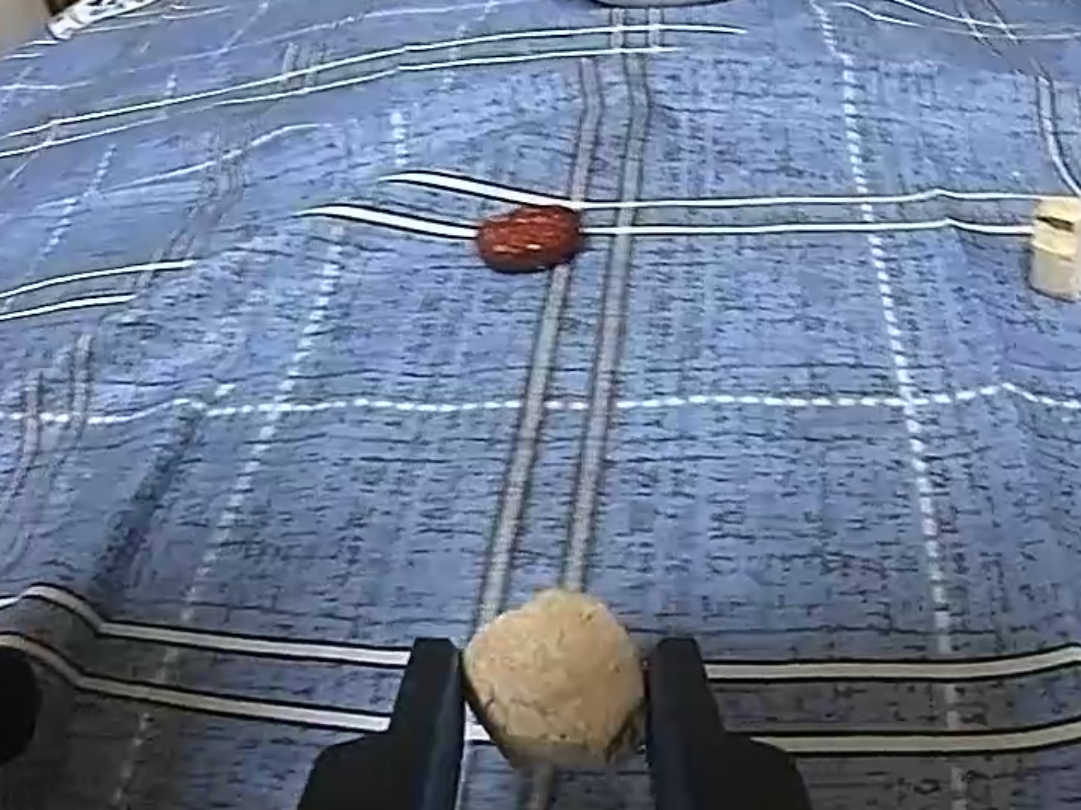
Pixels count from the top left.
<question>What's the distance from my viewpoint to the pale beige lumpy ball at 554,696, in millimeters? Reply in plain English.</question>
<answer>The pale beige lumpy ball at 554,696 has a depth from the camera of 111 mm.</answer>
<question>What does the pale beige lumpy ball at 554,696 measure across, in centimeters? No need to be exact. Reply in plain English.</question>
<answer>A grasp on the pale beige lumpy ball at 554,696 requires a jaw opening of about 2 cm.</answer>
